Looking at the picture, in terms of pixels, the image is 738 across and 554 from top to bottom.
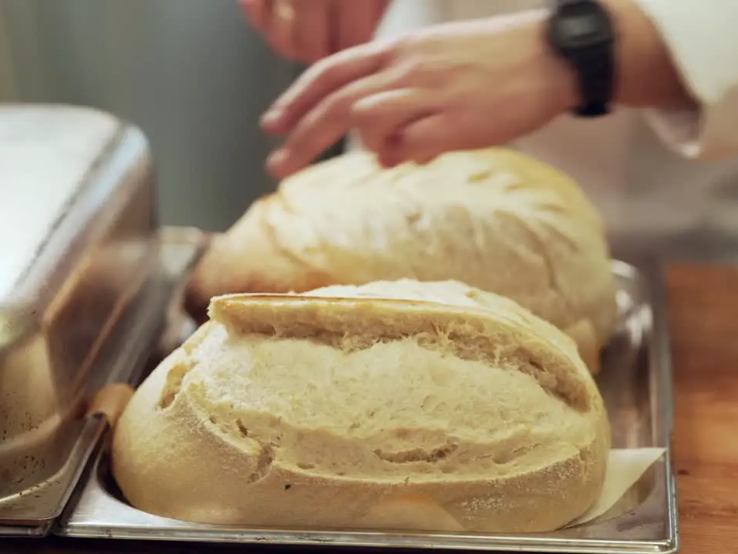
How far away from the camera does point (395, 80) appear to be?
31.6 inches

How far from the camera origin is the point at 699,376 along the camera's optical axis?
88cm

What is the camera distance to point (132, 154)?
0.92 metres

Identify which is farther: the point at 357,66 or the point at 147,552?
the point at 357,66

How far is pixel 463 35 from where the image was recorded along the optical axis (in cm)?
83

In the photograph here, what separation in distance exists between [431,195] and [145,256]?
27 cm

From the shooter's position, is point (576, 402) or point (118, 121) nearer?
point (576, 402)

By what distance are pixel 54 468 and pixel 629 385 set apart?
1.54 feet

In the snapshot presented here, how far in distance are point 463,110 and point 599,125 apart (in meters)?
0.35

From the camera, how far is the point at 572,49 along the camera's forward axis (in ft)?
2.71

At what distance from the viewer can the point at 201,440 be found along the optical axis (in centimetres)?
64

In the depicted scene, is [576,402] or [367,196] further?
[367,196]

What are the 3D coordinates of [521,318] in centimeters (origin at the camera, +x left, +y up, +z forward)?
(-11, -3, 71)

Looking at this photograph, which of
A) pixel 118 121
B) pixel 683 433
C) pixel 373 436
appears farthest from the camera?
pixel 118 121

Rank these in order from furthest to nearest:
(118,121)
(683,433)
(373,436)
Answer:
1. (118,121)
2. (683,433)
3. (373,436)

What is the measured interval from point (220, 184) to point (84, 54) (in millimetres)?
286

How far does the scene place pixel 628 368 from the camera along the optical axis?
0.87 meters

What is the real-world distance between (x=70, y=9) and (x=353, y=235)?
898 mm

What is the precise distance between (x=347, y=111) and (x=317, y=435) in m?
0.29

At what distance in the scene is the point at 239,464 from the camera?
2.06 ft

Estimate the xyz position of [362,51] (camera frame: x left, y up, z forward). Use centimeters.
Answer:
(1, 18, 82)

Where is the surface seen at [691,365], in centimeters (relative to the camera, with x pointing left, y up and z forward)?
(-29, -8, 90)

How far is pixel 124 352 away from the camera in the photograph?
827mm
